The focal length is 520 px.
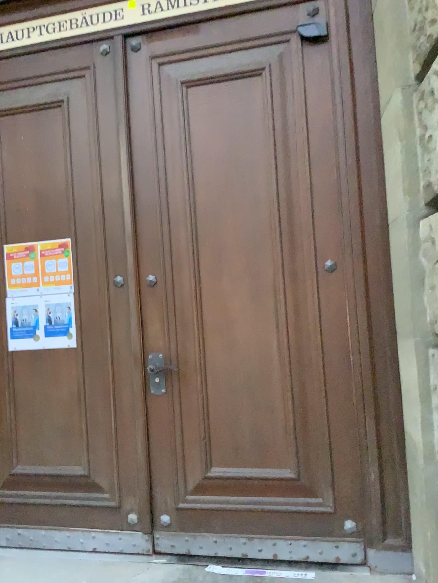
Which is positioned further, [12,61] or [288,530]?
[12,61]

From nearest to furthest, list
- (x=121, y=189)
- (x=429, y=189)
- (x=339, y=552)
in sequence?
(x=429, y=189) < (x=339, y=552) < (x=121, y=189)

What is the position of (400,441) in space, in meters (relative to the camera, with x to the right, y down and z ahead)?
(0.86, 0.71, 2.46)

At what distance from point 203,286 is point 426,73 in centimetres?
141

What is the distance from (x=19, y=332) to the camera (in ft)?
9.63

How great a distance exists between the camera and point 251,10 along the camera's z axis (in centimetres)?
262

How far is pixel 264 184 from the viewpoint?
8.58ft

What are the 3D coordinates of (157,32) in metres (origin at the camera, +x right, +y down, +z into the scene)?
(-0.33, -1.40, 2.75)

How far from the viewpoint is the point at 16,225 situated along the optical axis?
2955 mm

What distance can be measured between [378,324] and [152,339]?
1157 mm

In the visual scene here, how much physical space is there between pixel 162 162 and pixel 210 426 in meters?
1.42

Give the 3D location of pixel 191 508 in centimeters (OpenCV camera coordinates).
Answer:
(-14, 113, 271)

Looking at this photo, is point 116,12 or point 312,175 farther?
point 116,12

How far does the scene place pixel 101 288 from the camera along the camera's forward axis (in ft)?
9.24

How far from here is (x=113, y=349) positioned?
2807mm

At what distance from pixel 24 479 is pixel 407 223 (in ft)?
8.03

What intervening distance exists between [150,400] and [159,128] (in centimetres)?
145

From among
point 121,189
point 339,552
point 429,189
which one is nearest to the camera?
point 429,189

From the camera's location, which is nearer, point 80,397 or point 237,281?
point 237,281

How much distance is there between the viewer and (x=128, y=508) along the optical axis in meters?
2.79

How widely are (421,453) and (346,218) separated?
1.12 m

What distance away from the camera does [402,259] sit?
2.09 metres

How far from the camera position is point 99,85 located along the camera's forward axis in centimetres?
283
